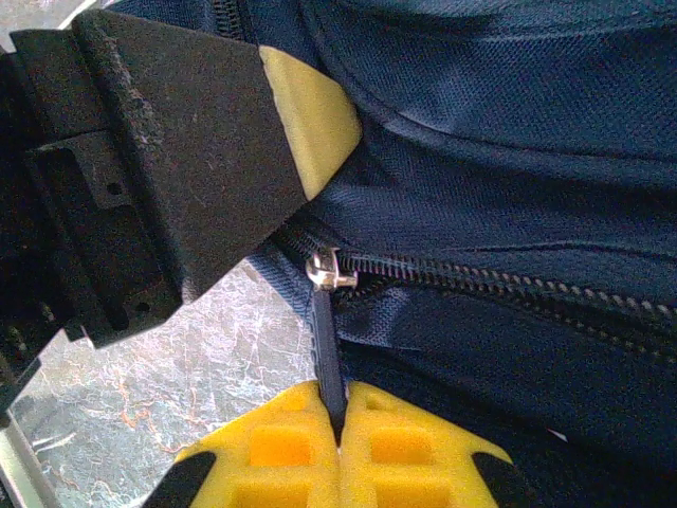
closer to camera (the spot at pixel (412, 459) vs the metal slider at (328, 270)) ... the spot at pixel (412, 459)
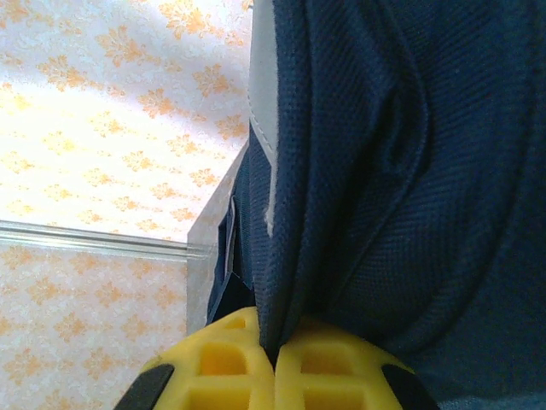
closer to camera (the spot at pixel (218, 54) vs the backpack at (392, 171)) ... the backpack at (392, 171)
